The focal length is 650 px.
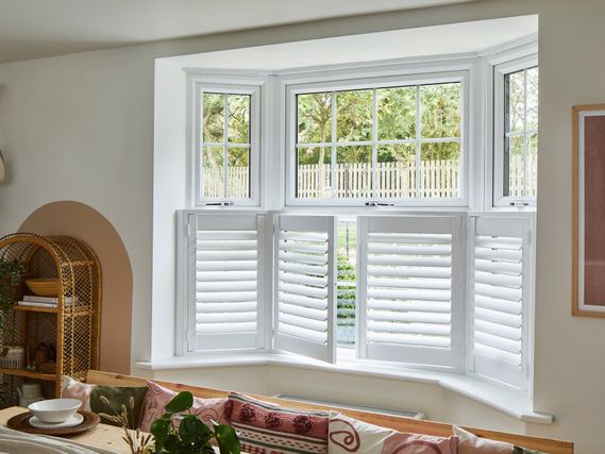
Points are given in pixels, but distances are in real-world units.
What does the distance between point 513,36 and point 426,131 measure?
0.72 metres

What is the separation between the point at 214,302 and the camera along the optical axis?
3928 mm

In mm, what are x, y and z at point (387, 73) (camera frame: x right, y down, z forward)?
(493, -888, 3765)

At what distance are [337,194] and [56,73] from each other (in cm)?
195

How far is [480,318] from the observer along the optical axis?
3.37 metres

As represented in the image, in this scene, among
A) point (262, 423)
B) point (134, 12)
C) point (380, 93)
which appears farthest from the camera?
point (380, 93)

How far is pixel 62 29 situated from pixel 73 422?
217 centimetres

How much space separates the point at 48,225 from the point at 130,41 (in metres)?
1.31

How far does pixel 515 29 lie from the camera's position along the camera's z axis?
3.09 m

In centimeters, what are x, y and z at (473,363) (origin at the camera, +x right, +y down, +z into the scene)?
(91, 72, 345)

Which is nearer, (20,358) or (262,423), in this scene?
(262,423)

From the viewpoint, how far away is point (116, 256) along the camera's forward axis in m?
3.93

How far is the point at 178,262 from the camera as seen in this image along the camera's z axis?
155 inches

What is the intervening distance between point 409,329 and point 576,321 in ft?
3.27

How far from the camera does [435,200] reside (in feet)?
12.0

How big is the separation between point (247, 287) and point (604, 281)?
202 centimetres

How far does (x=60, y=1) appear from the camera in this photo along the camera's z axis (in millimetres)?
3076

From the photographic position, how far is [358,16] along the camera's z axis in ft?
10.7

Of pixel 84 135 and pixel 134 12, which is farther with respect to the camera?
pixel 84 135

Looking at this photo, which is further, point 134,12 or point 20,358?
point 20,358

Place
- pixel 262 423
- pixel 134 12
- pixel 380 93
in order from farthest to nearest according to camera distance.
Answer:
pixel 380 93 > pixel 134 12 > pixel 262 423

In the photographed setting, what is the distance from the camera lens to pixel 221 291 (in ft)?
12.9

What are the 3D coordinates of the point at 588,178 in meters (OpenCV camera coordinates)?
(1.22, -0.21, 2.77)
